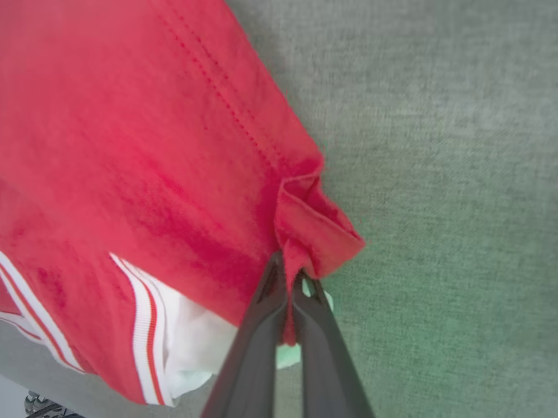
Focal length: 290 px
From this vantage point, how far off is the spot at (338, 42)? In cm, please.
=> 10.0 cm
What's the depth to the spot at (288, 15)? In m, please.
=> 0.104 m
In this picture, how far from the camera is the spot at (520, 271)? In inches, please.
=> 3.6 in
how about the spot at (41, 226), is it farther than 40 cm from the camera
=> no
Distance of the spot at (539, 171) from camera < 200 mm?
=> yes
